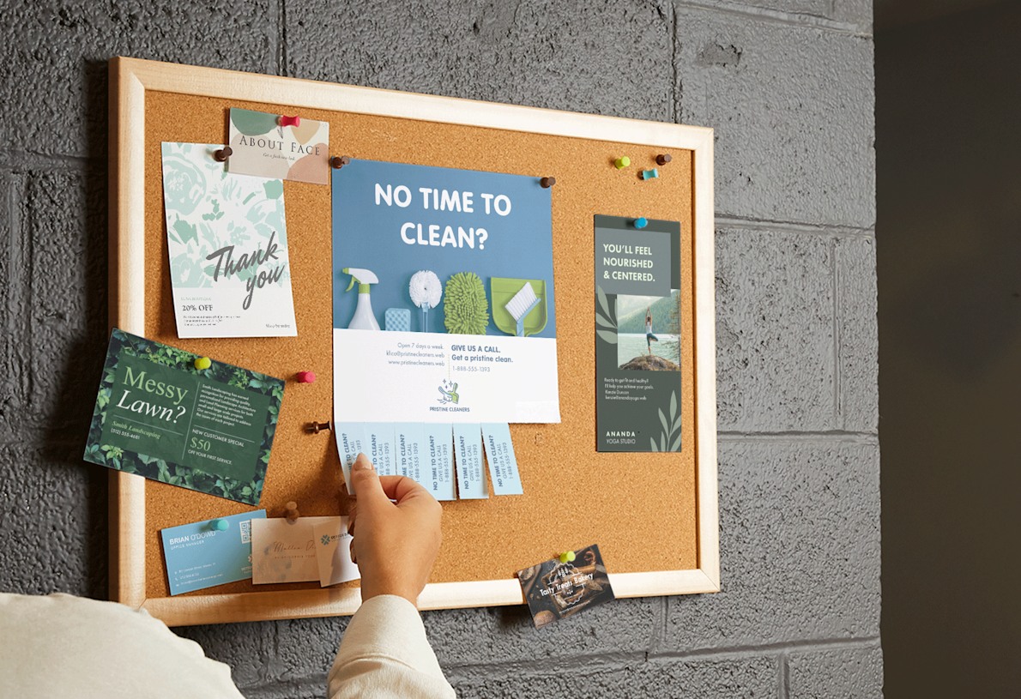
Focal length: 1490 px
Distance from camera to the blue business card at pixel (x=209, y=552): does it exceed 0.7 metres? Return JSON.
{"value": true}
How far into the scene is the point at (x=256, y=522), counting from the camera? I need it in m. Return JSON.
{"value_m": 1.19}
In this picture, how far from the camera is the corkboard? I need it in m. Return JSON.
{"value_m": 1.29}
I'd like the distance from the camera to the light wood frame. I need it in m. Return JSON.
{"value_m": 1.25}
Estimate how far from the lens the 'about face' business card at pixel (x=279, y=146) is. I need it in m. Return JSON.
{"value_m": 1.22}
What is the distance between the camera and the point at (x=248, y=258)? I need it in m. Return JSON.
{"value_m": 1.20}
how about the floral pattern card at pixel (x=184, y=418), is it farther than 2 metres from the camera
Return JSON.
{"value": false}
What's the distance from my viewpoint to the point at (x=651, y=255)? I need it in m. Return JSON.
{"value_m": 1.35}
